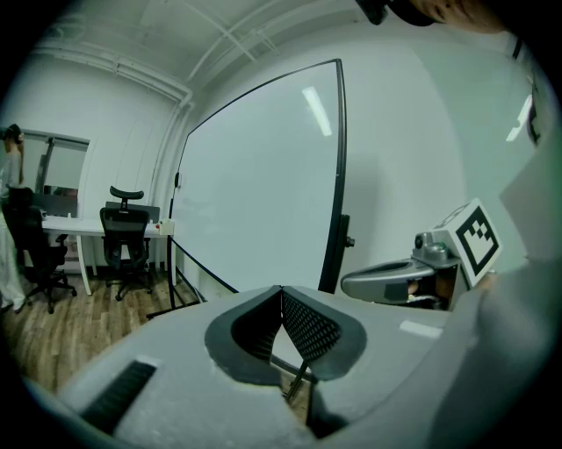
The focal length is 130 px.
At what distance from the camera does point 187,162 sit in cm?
73.6

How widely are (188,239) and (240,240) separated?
0.432 meters

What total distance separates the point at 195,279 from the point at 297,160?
1.705 meters

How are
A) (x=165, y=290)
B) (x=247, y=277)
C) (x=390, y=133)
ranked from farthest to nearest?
(x=165, y=290) > (x=390, y=133) > (x=247, y=277)

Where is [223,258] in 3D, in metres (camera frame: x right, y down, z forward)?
(-0.220, 0.132, 0.468)

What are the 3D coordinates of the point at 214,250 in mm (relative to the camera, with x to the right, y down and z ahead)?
(-271, 109, 498)

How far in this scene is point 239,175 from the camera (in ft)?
1.457

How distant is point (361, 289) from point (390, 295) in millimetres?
32

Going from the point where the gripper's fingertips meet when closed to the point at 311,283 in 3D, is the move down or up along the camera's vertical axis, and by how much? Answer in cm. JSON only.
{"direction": "down", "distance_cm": 9.7}

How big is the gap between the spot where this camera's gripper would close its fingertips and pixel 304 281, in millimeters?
234

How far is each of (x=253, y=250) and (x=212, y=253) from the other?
0.766 ft

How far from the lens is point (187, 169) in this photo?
71.9 cm

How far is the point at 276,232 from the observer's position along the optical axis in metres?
0.364

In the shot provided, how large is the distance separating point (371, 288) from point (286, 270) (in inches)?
9.72

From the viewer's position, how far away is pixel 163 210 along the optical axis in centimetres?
167.7

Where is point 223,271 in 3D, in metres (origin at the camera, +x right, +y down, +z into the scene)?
(-0.222, 0.184, 0.466)

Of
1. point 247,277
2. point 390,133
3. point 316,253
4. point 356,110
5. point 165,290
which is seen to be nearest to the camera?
point 316,253

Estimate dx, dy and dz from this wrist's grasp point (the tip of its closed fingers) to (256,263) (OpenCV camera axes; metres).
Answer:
(-0.084, 0.069, 0.282)

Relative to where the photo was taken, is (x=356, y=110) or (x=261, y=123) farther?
(x=356, y=110)

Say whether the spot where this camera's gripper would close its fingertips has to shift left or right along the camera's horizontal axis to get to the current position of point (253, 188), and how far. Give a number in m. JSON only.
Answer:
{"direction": "left", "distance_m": 0.099}

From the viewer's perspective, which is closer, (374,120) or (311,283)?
(311,283)

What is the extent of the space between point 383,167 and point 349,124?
32.0cm

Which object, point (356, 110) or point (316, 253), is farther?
point (356, 110)

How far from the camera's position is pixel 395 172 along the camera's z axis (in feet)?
1.570

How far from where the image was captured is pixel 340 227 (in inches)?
11.37

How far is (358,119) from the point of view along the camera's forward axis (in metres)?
0.563

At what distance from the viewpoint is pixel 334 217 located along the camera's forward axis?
29.1 centimetres
